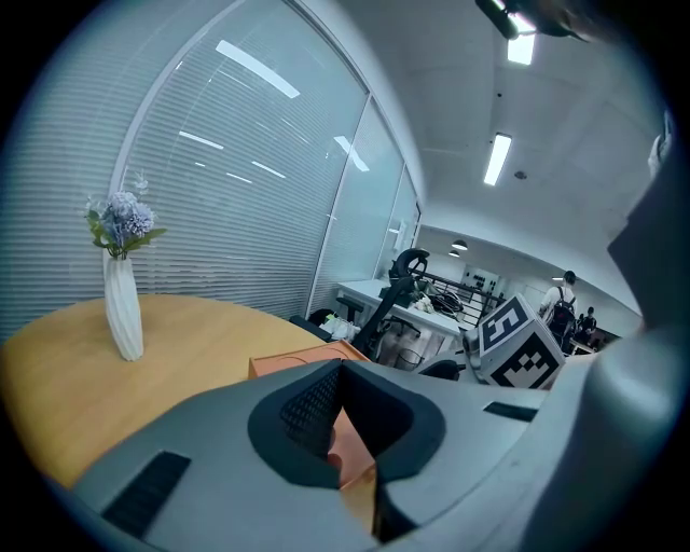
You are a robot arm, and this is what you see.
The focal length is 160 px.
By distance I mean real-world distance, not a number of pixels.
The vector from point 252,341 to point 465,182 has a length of 4.76 metres.
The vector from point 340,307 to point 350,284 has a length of 0.24 metres.
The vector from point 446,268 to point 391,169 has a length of 4.00 metres.
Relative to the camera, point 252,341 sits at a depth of 0.42 metres.
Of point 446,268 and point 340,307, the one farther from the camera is point 446,268.
